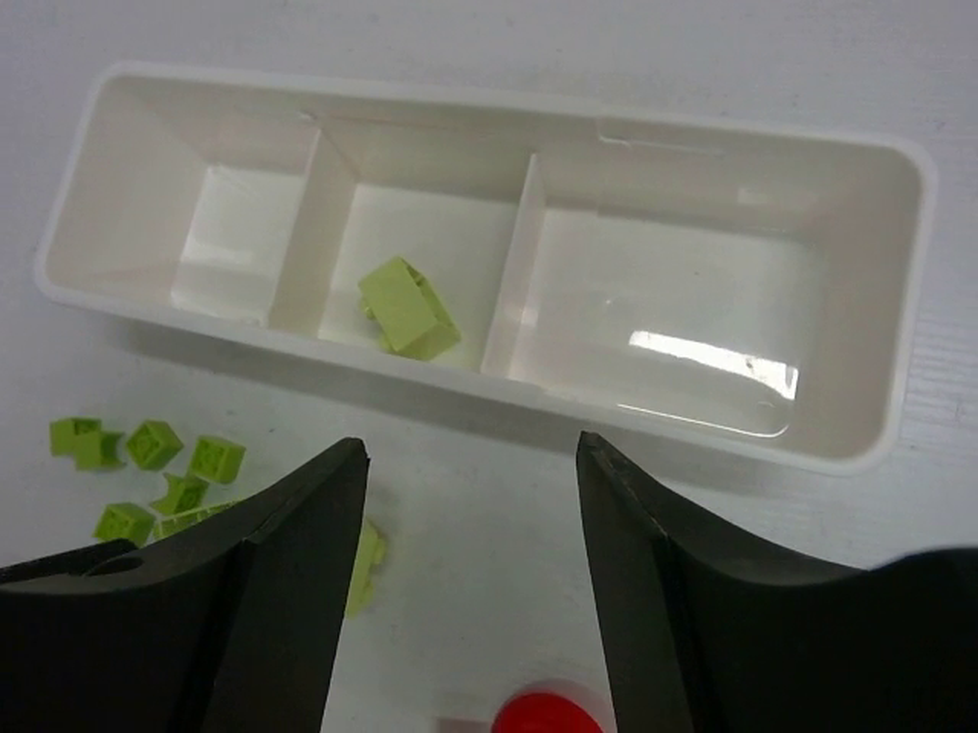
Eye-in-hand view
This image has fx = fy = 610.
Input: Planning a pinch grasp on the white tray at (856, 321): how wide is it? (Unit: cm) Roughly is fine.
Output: 10 cm
